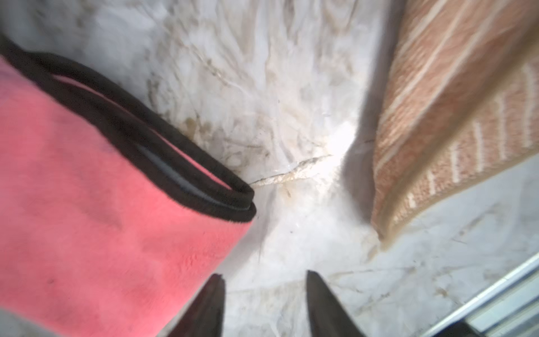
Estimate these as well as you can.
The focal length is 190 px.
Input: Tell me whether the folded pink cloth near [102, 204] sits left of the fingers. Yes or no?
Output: yes
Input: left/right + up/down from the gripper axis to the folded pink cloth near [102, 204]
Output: left: 8.5 cm / up: 3.0 cm
